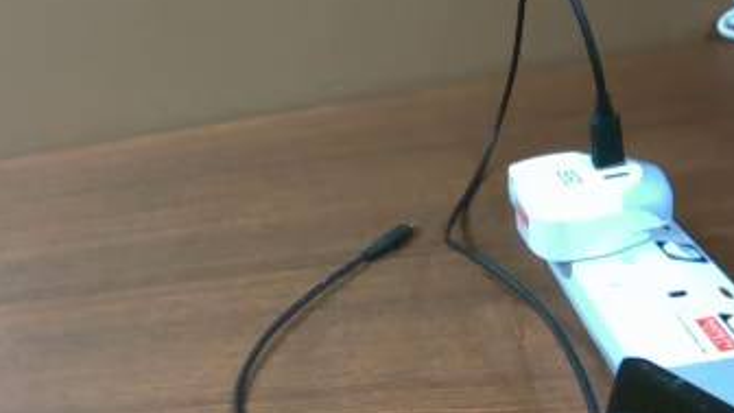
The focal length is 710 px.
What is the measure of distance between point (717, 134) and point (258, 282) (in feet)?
1.027

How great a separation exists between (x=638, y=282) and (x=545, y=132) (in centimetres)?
20.3

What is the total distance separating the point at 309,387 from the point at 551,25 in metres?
0.401

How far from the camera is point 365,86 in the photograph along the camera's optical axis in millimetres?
628

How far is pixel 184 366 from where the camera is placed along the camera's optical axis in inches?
14.67

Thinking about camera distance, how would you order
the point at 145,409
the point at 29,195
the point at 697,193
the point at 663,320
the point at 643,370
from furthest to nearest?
the point at 29,195 > the point at 697,193 > the point at 145,409 > the point at 663,320 > the point at 643,370

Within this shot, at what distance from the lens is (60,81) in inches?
23.67

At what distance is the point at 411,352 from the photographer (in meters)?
0.362

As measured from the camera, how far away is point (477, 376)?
1.128 feet

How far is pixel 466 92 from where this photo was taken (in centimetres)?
60.5

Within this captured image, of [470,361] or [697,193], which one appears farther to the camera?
[697,193]

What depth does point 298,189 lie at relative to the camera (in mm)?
511

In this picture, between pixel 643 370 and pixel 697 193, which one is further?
pixel 697 193

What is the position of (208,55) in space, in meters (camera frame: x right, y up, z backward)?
(-0.139, 0.132, -0.601)

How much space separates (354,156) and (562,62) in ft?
0.706

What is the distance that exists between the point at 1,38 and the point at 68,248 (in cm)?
22.6

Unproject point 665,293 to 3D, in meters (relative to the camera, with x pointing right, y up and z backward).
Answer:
(0.129, -0.037, -0.338)

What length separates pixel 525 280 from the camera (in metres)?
0.396

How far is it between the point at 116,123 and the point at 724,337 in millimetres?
503

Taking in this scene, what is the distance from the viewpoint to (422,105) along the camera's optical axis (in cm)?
59.7

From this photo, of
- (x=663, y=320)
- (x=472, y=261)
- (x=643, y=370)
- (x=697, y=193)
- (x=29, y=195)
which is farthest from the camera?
(x=29, y=195)

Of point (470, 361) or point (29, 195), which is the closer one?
point (470, 361)

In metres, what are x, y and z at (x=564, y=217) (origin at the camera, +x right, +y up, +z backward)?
(0.091, -0.004, -0.352)
